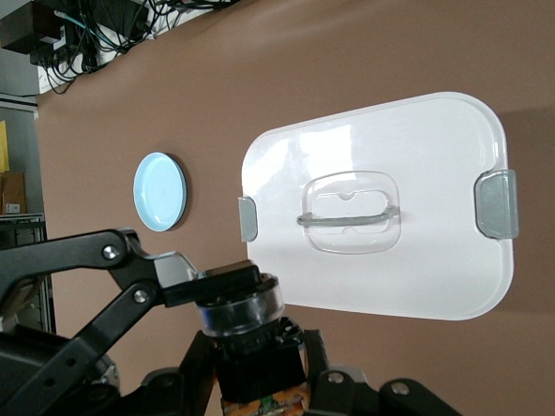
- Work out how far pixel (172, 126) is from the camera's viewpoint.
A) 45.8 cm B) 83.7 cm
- B
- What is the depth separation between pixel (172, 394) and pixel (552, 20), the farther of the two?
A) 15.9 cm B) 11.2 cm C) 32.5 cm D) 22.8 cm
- C
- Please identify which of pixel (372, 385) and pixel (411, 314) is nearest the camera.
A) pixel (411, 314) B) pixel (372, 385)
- A
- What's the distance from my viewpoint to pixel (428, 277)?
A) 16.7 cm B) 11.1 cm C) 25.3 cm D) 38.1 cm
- D
